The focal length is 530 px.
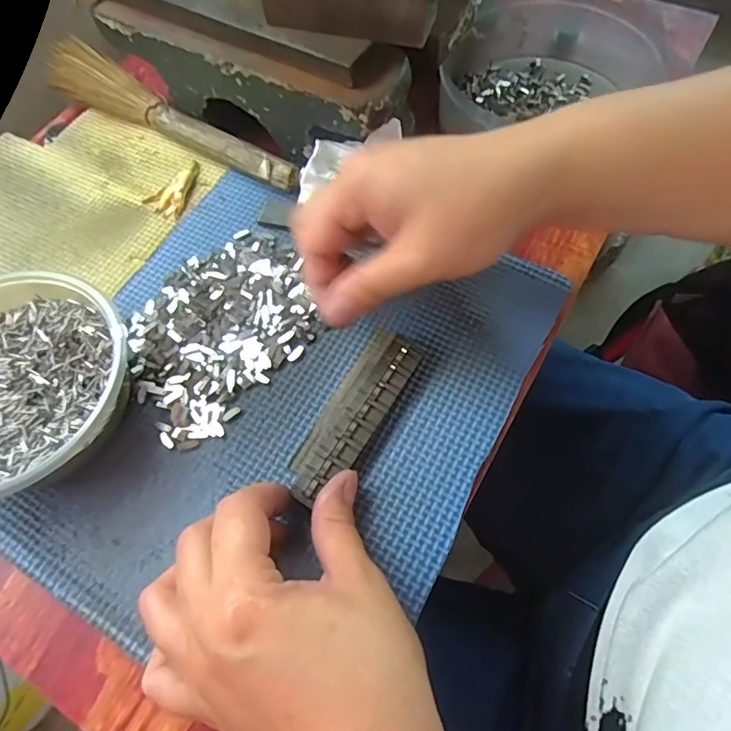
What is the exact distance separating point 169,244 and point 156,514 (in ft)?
0.55

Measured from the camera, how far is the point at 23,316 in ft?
0.90

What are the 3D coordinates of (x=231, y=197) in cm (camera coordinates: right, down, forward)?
(-8.8, -11.0, 34.7)

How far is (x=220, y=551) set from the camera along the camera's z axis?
195 mm

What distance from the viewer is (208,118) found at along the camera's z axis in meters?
0.36

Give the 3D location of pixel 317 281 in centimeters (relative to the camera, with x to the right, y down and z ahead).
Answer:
(-2.3, -4.0, 25.3)

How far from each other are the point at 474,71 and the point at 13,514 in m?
0.41

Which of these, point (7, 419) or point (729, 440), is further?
point (729, 440)

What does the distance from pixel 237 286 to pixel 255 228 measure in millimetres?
53

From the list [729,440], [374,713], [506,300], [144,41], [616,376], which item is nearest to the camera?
[374,713]

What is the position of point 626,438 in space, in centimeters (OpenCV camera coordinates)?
(18.4, 5.1, 37.3)

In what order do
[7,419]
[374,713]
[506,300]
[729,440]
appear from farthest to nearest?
[729,440] → [506,300] → [7,419] → [374,713]

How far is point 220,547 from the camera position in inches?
7.70

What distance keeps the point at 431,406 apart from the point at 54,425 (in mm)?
183

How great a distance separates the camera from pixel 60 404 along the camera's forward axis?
254mm

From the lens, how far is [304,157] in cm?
33.9

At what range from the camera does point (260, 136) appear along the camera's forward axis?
13.64 inches

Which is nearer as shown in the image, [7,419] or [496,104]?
[7,419]

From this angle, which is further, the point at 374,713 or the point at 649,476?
the point at 649,476

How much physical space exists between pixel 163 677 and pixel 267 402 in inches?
5.05

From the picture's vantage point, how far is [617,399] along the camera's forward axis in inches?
15.44

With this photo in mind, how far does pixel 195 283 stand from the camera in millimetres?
302

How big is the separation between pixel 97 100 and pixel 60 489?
0.933ft
